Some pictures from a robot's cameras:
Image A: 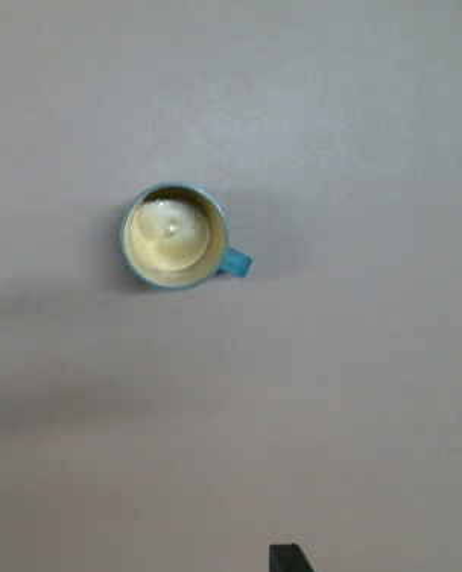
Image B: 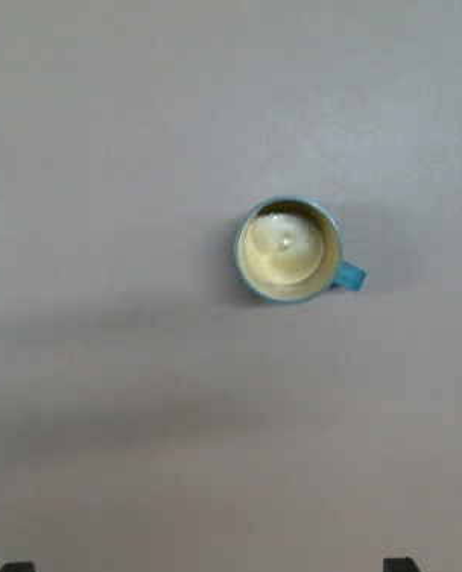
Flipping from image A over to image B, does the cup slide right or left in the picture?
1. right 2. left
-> 1. right
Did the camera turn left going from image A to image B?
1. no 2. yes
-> 2. yes
